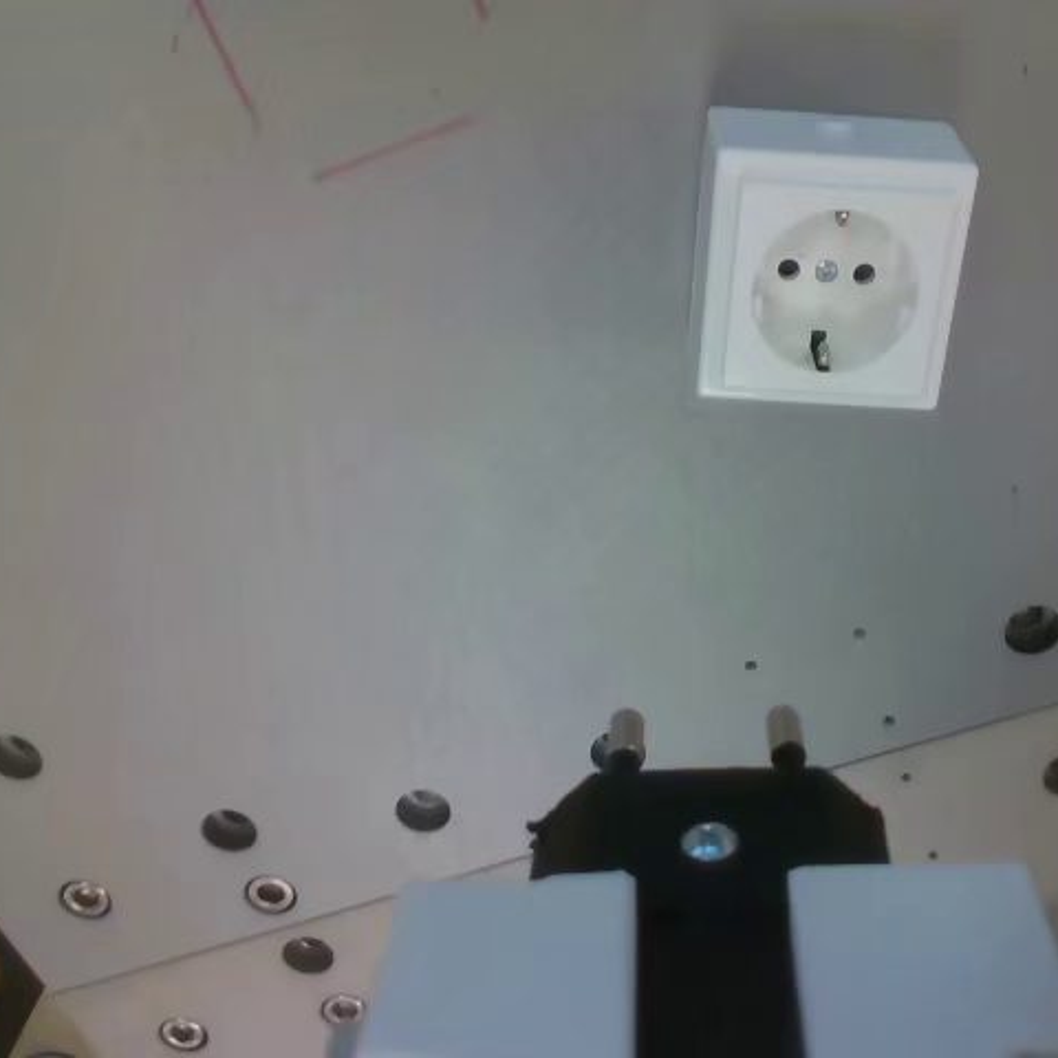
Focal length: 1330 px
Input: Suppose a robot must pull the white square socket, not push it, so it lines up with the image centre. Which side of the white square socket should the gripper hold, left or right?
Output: left
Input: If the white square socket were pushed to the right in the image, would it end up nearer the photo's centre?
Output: no
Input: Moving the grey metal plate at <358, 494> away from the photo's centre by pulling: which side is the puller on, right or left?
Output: left
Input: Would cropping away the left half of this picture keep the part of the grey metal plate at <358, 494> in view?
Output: no
